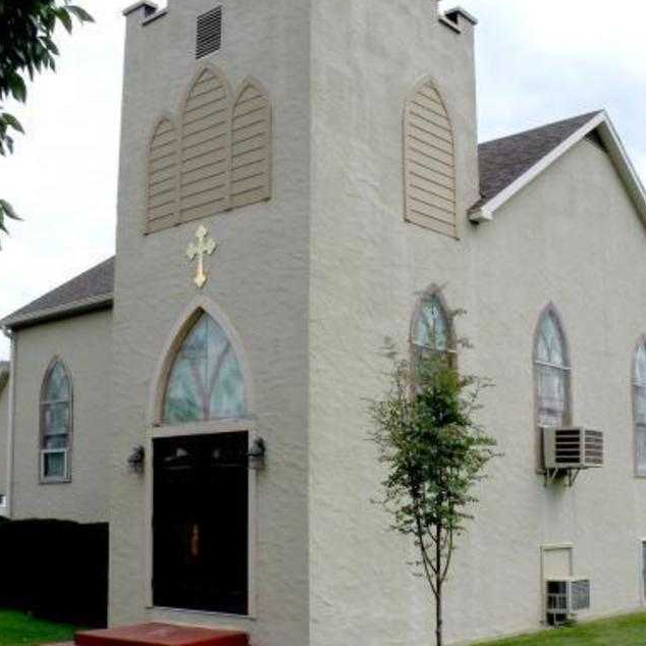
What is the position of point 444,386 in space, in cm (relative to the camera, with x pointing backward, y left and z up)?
(-954, -105, -55)

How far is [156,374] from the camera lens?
48.7ft

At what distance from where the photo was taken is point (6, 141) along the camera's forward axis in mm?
7799

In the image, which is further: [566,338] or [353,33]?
[566,338]

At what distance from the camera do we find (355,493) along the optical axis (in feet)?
43.2

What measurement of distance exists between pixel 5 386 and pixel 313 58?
12.1 meters

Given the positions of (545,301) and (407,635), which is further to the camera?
(545,301)

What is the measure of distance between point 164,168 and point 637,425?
31.9 feet

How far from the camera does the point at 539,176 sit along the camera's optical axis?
1757 centimetres

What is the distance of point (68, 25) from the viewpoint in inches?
315

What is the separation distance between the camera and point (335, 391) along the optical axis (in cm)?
1307

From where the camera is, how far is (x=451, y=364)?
14580 mm

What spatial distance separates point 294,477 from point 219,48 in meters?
5.85

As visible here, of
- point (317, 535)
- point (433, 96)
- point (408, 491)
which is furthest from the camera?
point (433, 96)

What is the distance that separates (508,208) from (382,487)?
534 centimetres

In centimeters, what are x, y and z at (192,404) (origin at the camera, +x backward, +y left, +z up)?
(-1451, 171, -106)

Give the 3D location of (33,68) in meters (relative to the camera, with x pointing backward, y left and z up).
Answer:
(-8.00, 2.09, 1.83)

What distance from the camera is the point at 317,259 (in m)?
13.1

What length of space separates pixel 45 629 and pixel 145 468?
2.98 meters

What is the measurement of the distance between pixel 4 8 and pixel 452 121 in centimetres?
898

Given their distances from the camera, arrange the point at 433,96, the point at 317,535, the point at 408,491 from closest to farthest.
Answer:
the point at 408,491 → the point at 317,535 → the point at 433,96

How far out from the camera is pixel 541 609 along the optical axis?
1626 centimetres

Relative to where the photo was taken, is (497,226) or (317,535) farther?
(497,226)
